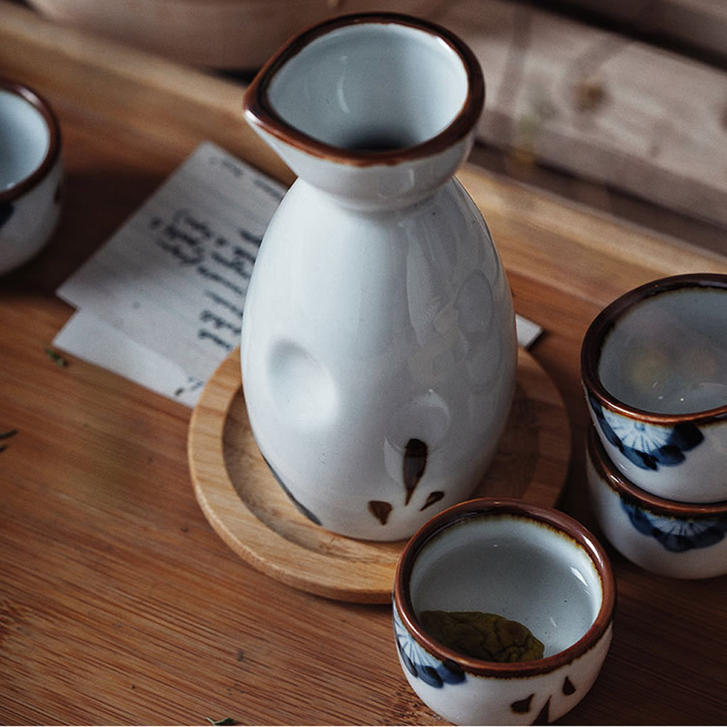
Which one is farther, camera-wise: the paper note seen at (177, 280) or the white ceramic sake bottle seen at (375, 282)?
the paper note
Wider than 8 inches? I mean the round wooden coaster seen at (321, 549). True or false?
false
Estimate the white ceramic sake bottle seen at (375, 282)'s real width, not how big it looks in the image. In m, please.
0.060 metres
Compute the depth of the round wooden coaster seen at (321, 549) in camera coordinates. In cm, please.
42.2 centimetres
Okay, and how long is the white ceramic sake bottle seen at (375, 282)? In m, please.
0.123 metres
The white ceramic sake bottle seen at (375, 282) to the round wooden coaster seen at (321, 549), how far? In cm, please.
8.8 centimetres
